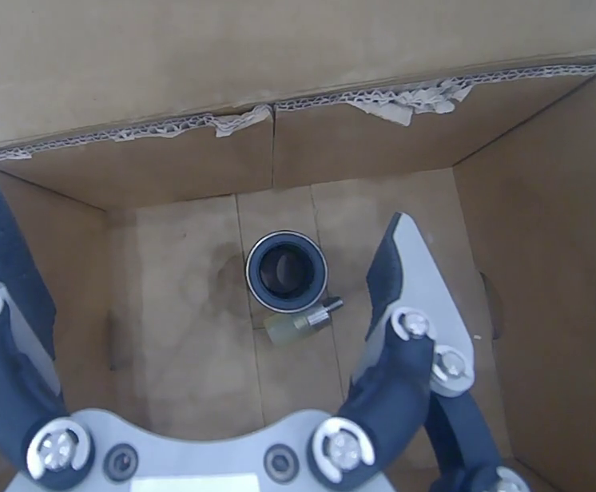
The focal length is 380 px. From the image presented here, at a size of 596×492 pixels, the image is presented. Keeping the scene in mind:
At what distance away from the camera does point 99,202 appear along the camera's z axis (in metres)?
0.261

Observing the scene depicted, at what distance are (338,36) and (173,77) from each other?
0.067 meters

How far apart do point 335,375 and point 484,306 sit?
4.87 inches

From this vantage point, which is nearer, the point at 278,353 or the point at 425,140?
the point at 425,140

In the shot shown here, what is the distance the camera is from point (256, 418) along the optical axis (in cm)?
30.5

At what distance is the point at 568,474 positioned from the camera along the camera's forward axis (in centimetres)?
26.3

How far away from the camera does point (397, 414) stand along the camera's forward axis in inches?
3.02

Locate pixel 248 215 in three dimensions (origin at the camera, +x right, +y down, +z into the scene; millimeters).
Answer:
(-40, -25, 315)

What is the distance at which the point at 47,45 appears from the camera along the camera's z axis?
122 millimetres

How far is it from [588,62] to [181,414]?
32.5 cm

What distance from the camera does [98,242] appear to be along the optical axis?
0.280 meters

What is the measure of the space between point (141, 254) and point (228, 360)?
110 millimetres

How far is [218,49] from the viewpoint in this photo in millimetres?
137

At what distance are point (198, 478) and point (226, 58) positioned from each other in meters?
0.137

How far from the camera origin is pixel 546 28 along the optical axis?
159 millimetres

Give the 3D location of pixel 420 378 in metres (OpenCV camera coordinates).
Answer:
(0.023, 0.025, 0.083)

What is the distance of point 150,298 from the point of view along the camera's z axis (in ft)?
0.993

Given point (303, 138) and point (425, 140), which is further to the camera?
point (425, 140)

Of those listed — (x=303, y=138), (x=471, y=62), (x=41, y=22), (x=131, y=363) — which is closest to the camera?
(x=41, y=22)

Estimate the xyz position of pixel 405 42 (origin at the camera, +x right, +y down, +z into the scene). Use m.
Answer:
(0.043, -0.079, 0.152)

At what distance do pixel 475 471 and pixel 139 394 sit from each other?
277mm

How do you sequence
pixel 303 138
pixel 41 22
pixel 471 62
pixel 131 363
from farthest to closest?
pixel 131 363, pixel 303 138, pixel 471 62, pixel 41 22

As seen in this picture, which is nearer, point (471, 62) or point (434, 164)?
point (471, 62)
